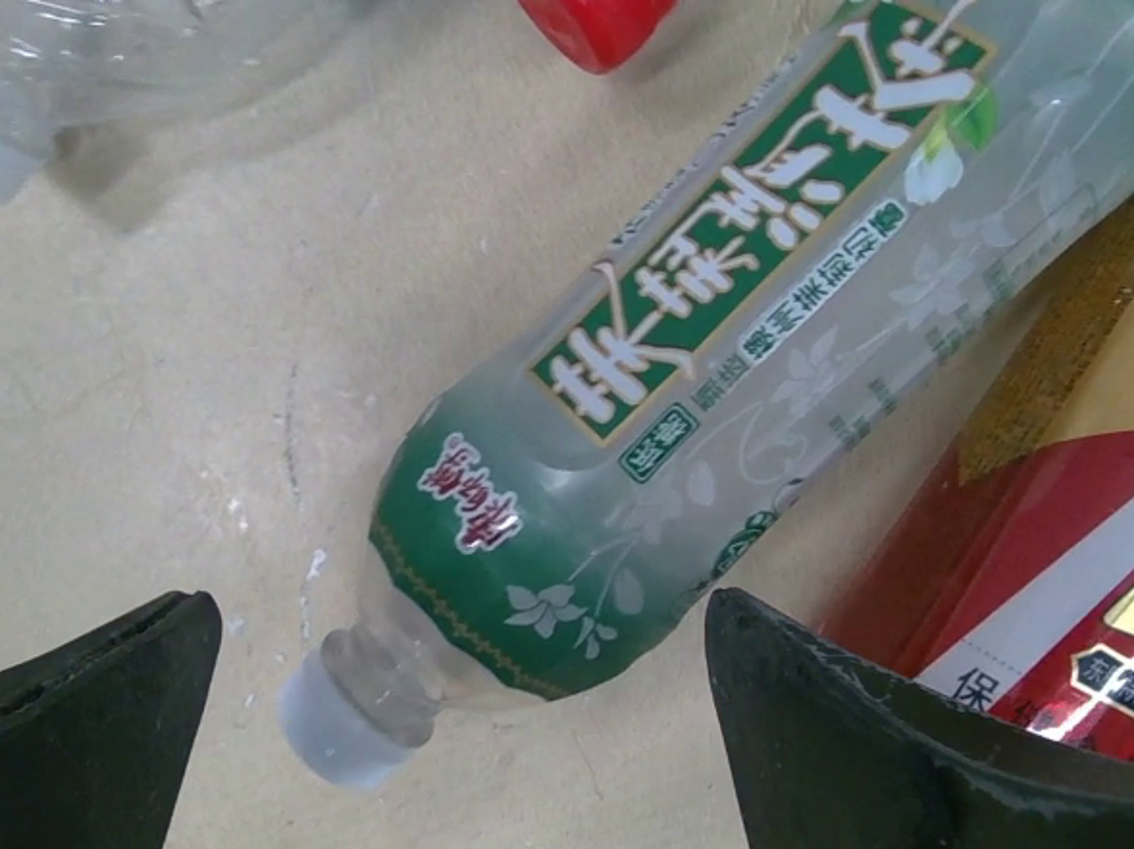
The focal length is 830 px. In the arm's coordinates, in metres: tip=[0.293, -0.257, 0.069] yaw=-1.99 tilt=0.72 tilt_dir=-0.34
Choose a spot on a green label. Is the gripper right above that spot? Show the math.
Green label: at (665, 434)
Spot straight below the gripper: (457, 604)
Offset right in the picture ≈ 0.035 m
Offset up in the picture ≈ 0.032 m
Picture right, in the arm's axes = (cos(yaw), sin(yaw)) = (cos(-1.99), sin(-1.99)) = (-0.407, -0.913)
Picture up, in the arm's axes = (-sin(yaw), cos(yaw)) = (0.913, -0.407)
Move = offset right × picture right + offset up × picture up = 0.035 × (-0.407, -0.913) + 0.032 × (0.913, -0.407) = (0.015, -0.045) m
Target = tip + move = (0.293, -0.257) + (0.015, -0.045) = (0.308, -0.302) m
Length of the move = √(0.015² + (-0.045)²) = 0.047 m
Lined up (within 0.02 m)? 0.047 ≥ 0.02, so no
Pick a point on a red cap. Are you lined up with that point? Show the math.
Red cap: at (603, 43)
Spot straight below the gripper: (457, 604)
Offset right in the picture ≈ 0.025 m
Offset up in the picture ≈ 0.100 m
Picture right, in the arm's axes = (cos(yaw), sin(yaw)) = (cos(-1.99), sin(-1.99)) = (-0.407, -0.913)
Picture up, in the arm's axes = (-sin(yaw), cos(yaw)) = (0.913, -0.407)
Move = offset right × picture right + offset up × picture up = 0.025 × (-0.407, -0.913) + 0.100 × (0.913, -0.407) = (0.081, -0.064) m
Target = tip + move = (0.293, -0.257) + (0.081, -0.064) = (0.374, -0.321) m
Length of the move = √(0.081² + (-0.064)²) = 0.103 m
Lined up (within 0.02 m)? 0.103 ≥ 0.02, so no
